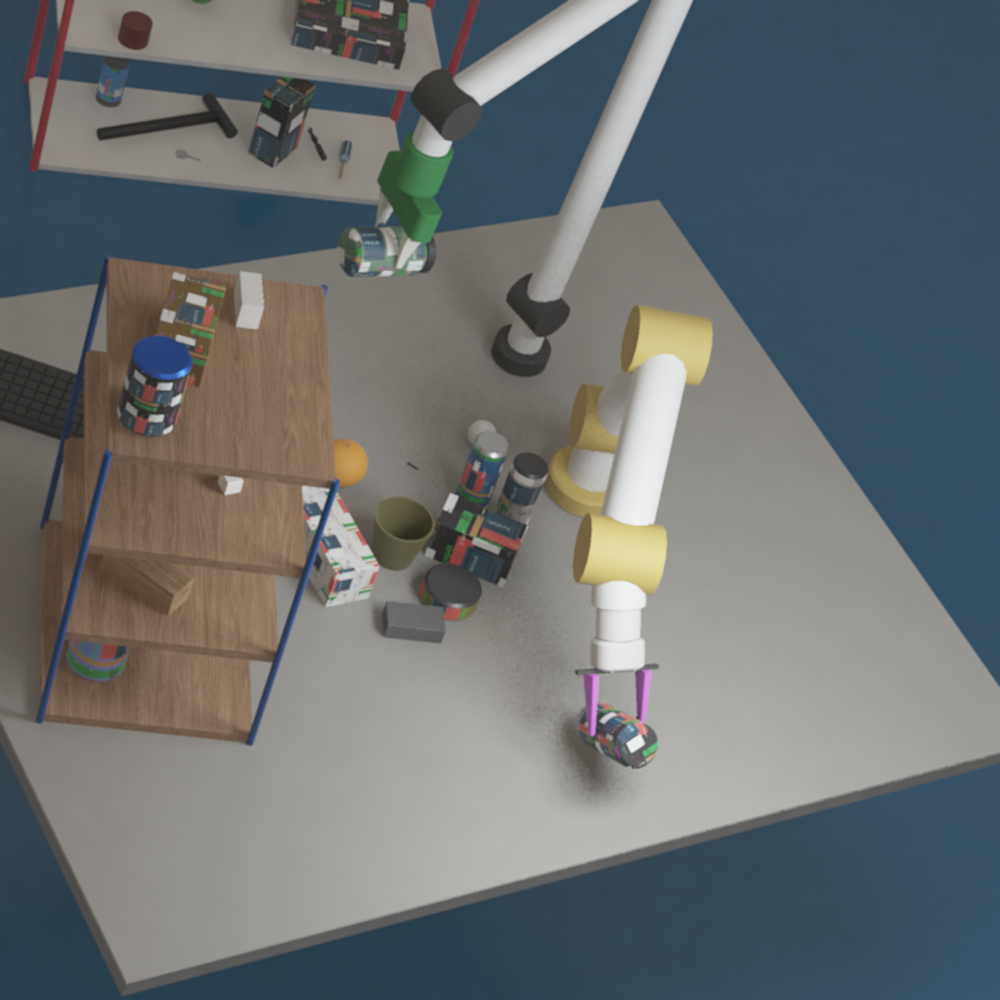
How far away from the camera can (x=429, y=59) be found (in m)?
6.380

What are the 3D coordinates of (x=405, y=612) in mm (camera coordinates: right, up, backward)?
(-134, -159, -4651)

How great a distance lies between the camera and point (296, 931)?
4.255 m

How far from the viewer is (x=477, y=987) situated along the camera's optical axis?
17.300 feet

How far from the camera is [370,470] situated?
4866mm

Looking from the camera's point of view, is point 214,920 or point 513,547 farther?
point 513,547

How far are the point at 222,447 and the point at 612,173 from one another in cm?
101.1

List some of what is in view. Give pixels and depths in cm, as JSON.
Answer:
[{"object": "jar", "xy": [619, 736], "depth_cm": 444.3}, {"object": "box", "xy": [476, 539], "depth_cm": 472.4}]

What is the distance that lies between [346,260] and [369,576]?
447mm

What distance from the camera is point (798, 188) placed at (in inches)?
272.30

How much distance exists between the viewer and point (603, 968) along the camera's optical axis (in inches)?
211.27

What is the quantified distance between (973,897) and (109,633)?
2002 millimetres

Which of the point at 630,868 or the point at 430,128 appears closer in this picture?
the point at 430,128

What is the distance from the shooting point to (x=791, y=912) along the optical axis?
5.553 m

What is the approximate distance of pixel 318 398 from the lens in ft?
13.715

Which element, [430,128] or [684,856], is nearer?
[430,128]

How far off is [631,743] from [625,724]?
0.027m

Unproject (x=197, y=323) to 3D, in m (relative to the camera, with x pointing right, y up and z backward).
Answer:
(-0.378, 0.221, -4.115)
